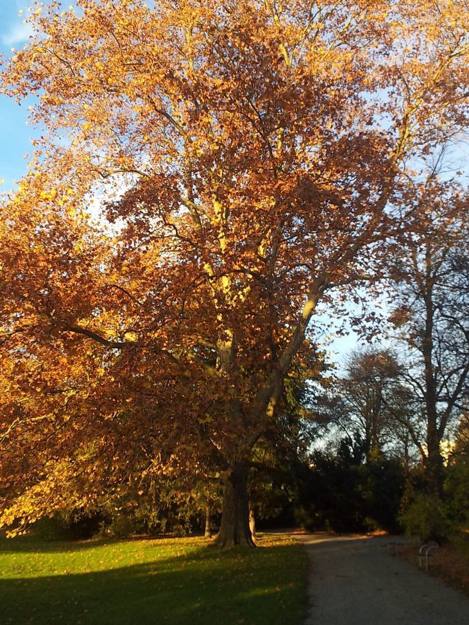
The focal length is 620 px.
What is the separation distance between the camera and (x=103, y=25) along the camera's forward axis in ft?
52.3

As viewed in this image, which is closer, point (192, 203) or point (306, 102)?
point (306, 102)

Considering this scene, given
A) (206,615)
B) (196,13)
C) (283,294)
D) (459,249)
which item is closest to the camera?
(206,615)

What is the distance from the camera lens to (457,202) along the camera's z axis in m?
14.5

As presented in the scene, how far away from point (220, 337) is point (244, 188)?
148 inches

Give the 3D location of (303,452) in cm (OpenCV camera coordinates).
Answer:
(303, 619, 2796)

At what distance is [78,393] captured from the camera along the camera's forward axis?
14745 mm

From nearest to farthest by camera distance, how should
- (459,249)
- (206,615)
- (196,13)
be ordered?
(206,615), (459,249), (196,13)

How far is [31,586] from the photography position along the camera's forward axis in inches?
521

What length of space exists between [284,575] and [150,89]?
40.1 feet

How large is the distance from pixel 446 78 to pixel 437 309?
783 centimetres

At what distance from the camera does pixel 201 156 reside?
1460cm

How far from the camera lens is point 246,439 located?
14.8 m

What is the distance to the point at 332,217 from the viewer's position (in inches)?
526

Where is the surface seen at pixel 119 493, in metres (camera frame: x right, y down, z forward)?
(-3.05, 4.77, 16.55)

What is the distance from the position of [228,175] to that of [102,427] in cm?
646

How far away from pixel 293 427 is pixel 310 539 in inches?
172

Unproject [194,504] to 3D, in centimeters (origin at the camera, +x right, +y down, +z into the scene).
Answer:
(-151, 719, 2370)

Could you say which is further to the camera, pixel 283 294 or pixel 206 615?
pixel 283 294

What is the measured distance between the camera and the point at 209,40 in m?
15.7

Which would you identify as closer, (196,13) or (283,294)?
(283,294)

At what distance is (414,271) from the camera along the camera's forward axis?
13.4 meters

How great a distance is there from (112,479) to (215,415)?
3.61 meters
